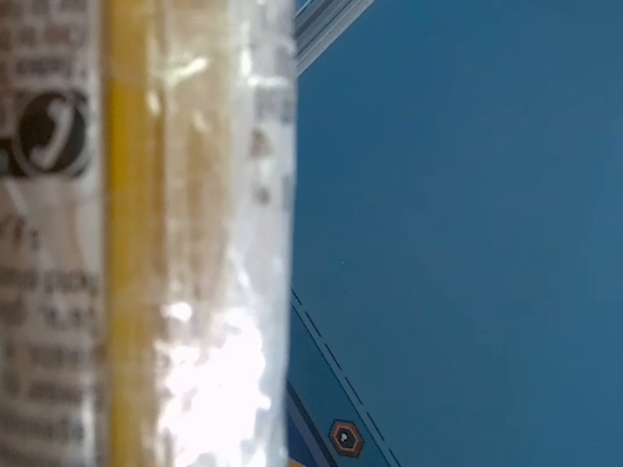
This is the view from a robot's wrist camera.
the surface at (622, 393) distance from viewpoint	68.9 centimeters
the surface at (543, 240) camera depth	70.1 centimeters
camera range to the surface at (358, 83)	76.4 centimeters
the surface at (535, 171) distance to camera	69.6 centimeters
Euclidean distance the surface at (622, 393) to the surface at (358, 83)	39.5 centimeters
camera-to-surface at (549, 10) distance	67.6 centimeters
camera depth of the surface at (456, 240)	73.6 centimeters
